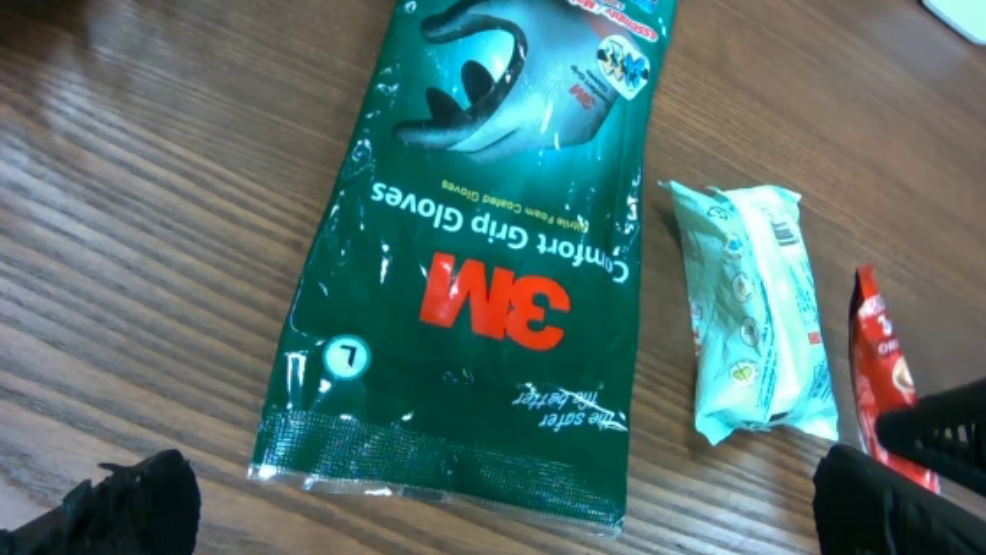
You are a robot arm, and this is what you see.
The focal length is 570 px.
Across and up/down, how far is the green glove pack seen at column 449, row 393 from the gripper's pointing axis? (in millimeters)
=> 25 millimeters left, 59 millimeters down
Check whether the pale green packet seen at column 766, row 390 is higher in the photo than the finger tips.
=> yes
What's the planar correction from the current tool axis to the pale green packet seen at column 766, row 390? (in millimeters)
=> 108 millimeters right, 79 millimeters down
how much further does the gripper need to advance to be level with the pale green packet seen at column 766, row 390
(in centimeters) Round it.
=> 13 centimeters
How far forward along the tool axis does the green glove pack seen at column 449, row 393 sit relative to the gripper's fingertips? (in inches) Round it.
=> 4 inches
